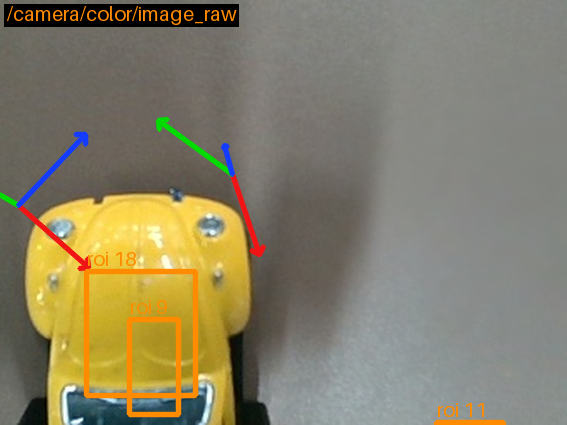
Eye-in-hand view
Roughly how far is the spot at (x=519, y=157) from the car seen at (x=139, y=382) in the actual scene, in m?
0.092
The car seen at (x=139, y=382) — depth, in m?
0.122
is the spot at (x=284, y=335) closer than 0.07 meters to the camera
No
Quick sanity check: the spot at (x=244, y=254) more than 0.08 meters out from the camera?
Yes
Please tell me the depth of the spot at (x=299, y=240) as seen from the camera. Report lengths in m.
0.145
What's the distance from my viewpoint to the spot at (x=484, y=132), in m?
0.143
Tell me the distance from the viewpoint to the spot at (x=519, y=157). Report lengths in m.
0.145
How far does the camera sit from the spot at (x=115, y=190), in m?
0.139
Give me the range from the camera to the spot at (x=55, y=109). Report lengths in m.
0.133
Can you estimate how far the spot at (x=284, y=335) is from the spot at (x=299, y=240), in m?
0.023
